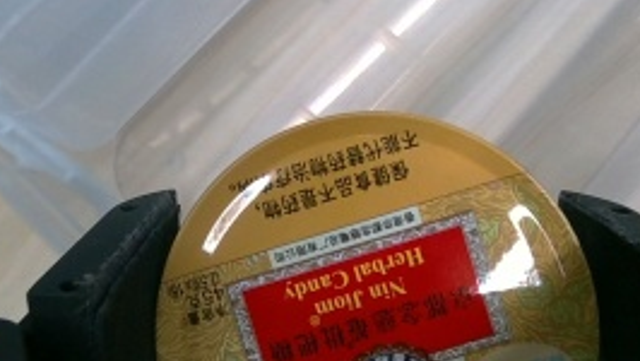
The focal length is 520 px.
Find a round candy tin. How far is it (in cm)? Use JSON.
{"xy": [378, 335], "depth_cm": 7.5}
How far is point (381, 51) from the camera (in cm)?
25.1
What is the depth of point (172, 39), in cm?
25.6
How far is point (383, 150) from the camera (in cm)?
7.8
